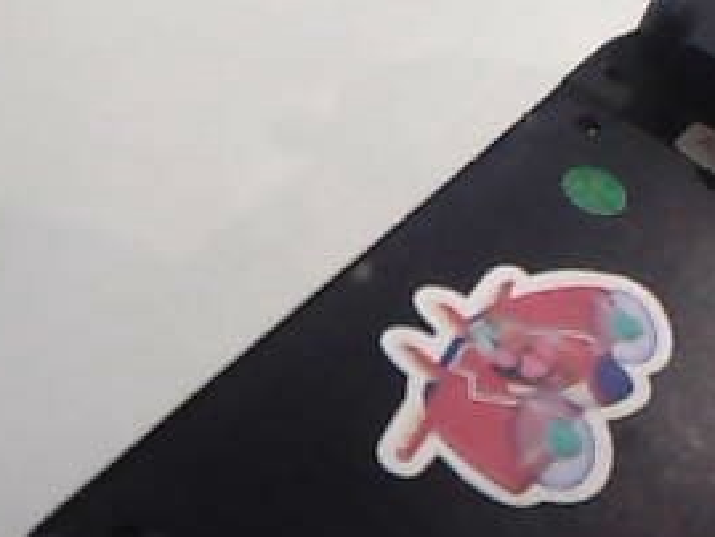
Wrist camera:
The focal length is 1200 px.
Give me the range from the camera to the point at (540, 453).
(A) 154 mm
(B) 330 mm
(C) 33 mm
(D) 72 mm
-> A
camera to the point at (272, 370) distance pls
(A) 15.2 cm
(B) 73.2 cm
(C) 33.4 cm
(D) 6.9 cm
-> A
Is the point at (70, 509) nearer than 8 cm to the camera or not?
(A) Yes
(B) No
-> B
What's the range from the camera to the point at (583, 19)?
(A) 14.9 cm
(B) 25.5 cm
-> B
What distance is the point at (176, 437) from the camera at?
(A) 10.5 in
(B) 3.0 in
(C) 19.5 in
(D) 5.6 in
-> D
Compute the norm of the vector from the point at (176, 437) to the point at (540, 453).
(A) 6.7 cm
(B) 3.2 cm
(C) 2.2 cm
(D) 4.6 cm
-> D
